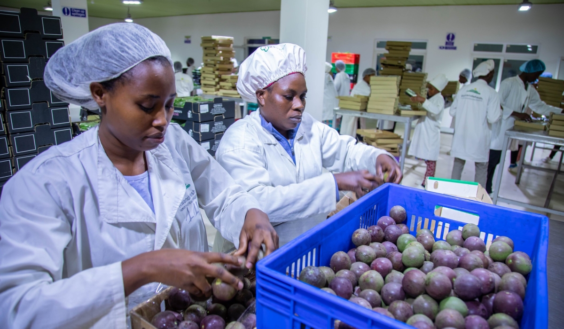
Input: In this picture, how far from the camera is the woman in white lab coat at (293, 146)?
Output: 162 centimetres
